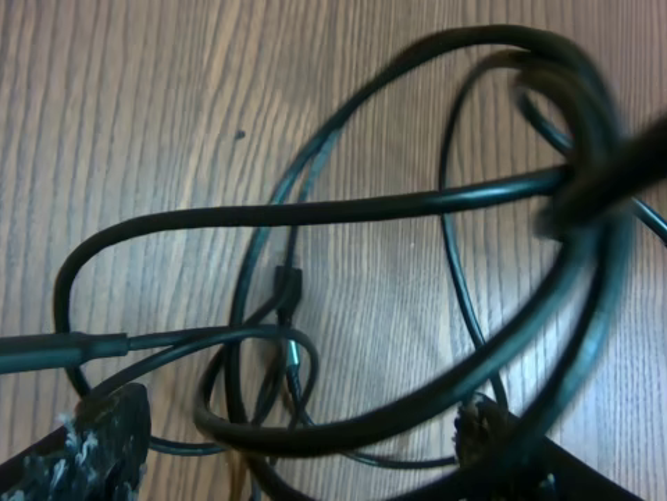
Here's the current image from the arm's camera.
Of pixel <628, 70> and pixel <396, 178>, the one nearer the lens is pixel <396, 178>.
The z-distance from the camera to pixel <537, 240> is 30.2 cm.
The distance of pixel <368, 227> from pixel <421, 436> is about 12.7 cm.
Pixel <254, 315> lies at a distance from pixel <628, 70> of about 31.7 cm.
The estimated distance from pixel <537, 240> to pixel <350, 230> is 12.5 cm.
In camera coordinates, pixel <254, 315> has a depth of 25.7 cm.
